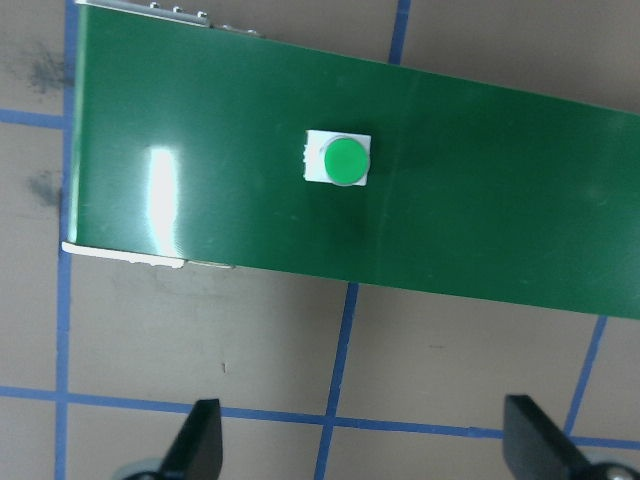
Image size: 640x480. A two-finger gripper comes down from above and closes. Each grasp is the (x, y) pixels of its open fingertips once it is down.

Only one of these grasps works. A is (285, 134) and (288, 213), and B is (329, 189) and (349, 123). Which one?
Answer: B

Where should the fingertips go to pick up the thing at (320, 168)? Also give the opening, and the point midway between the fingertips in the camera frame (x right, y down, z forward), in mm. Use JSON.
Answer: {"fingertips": [[336, 197], [340, 118]], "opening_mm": 52, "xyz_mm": [9, -52, 308]}

